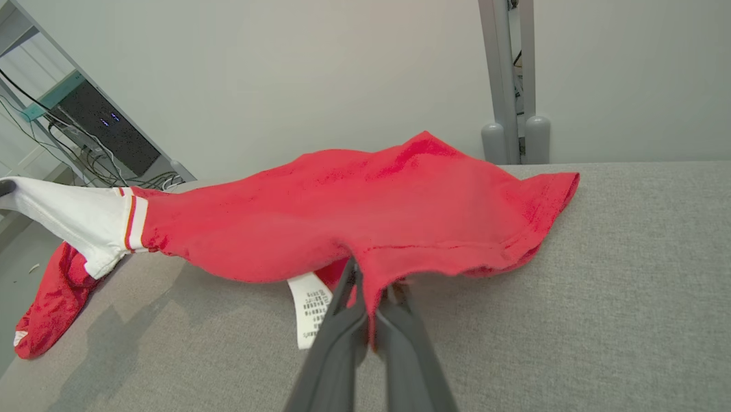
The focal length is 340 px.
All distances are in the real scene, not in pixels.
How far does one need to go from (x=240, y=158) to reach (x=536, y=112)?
2.365 ft

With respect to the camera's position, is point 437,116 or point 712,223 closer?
point 712,223

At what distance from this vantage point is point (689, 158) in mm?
510

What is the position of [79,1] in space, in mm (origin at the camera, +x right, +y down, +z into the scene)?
(-581, -414, 693)

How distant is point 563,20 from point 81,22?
0.931 metres

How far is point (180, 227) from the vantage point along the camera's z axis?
0.283 metres

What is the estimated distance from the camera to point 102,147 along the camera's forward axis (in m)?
1.512

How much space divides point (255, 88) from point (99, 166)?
4.388ft

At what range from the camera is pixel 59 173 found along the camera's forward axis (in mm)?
2056

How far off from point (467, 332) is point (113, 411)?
343 millimetres

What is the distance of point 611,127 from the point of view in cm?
52.9

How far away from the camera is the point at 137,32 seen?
70.9 cm

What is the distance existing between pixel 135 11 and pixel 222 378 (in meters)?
0.727

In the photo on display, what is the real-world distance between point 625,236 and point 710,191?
0.082 m

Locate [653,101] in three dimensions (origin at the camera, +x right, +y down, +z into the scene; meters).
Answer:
(0.409, -0.148, 0.475)

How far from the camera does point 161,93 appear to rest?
832 mm

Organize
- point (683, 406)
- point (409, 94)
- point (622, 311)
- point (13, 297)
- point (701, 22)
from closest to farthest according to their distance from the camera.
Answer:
point (683, 406)
point (622, 311)
point (701, 22)
point (409, 94)
point (13, 297)

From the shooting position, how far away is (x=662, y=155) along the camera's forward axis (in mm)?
526

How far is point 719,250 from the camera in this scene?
214 millimetres

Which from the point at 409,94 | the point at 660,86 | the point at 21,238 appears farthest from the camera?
the point at 21,238

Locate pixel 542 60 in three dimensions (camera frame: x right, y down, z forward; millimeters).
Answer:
(256, -210, 498)

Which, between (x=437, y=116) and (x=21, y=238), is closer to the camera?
(x=437, y=116)
